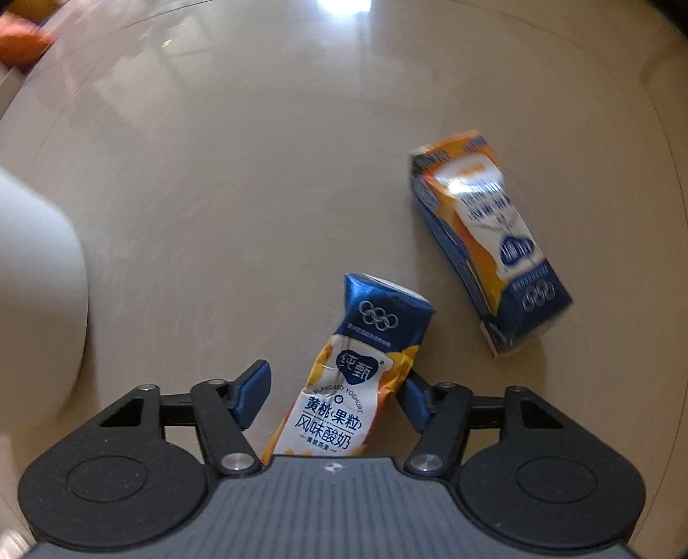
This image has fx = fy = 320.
Quick one: depth of the crumpled yogurt carton at pixel column 348, row 387?
Roughly 12.6 centimeters from the viewpoint.

Is the point at column 530, row 242 more than 20 centimeters from where the picture was taken? (Y/N)
N

The point at column 393, row 133 is how far from the camera?
About 19.0 centimeters from the camera.

